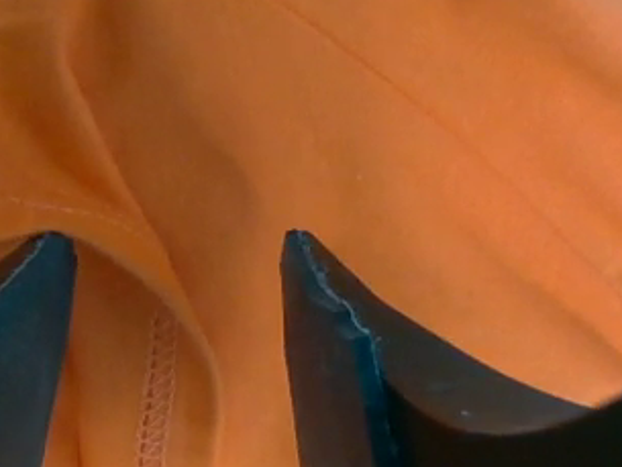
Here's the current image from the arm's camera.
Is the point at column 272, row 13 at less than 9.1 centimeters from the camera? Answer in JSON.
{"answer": false}

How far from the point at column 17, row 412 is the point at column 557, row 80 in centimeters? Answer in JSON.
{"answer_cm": 13.1}

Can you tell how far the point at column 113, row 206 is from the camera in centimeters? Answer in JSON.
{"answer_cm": 15.6}

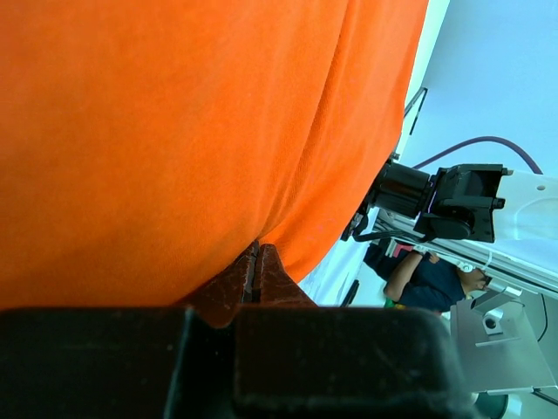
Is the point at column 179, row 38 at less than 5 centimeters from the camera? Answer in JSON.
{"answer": false}

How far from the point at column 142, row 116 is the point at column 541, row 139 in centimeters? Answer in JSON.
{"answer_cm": 71.7}

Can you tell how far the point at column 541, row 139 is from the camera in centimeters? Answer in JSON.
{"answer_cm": 58.4}

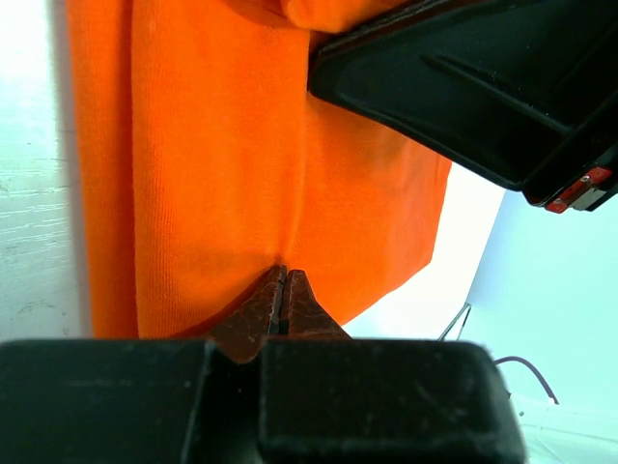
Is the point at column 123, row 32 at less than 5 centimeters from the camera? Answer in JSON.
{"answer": false}

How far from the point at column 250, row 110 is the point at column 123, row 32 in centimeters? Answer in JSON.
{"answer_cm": 3.8}

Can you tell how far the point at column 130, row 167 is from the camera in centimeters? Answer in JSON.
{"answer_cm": 8.5}

